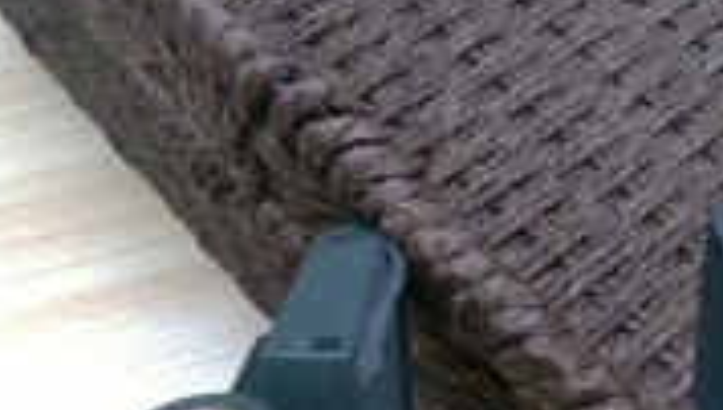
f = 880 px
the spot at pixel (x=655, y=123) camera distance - 22.6 cm
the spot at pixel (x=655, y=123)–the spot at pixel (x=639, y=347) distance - 6.3 cm
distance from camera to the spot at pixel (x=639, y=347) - 19.6 cm
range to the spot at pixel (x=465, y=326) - 10.1 cm
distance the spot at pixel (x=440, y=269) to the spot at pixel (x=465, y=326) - 0.7 cm
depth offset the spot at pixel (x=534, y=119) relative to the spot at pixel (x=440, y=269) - 13.0 cm
